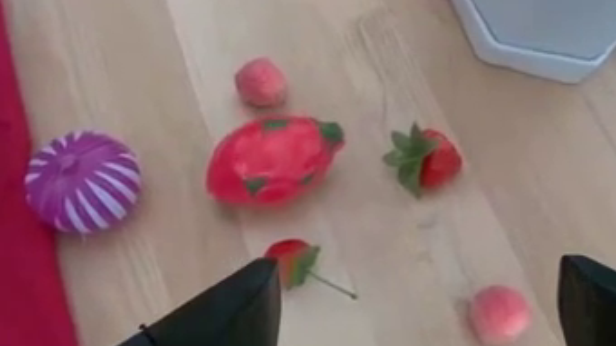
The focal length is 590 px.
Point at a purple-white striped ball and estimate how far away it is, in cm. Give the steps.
Pixel: (84, 182)
Endpoints: (82, 131), (82, 234)
Size in pixels = 234 - 131 = 103 px
True size ~ 5.3 cm
Depth = focal length * true size / size in pixels = 590 * 5.3 / 103 = 30.4 cm
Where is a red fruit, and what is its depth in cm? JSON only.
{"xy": [272, 162], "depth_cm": 30.4}
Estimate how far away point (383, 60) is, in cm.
38.4
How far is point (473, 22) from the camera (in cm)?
38.2
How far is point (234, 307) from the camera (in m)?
0.082
